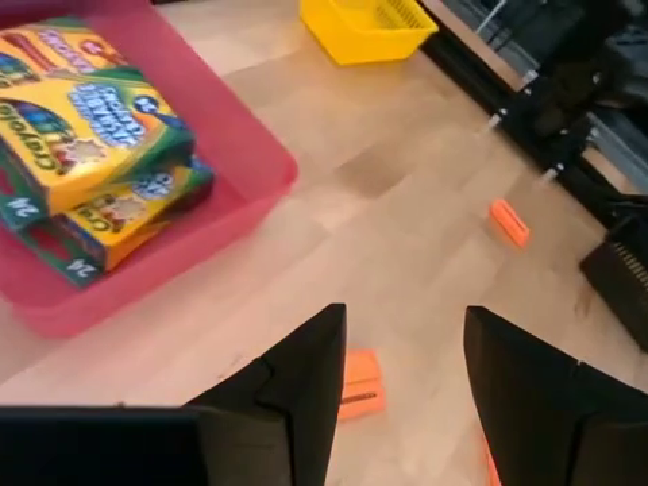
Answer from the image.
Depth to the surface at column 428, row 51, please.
Looks like 61.8 cm.
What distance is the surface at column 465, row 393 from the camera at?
34.9 cm or so.
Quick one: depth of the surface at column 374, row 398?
Looks like 30.5 cm.
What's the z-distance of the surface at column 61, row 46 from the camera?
The camera is 33.5 cm from the surface at column 61, row 46.
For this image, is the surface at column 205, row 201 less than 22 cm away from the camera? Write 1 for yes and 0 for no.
0
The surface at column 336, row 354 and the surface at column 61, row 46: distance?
I'd say 35.5 cm.
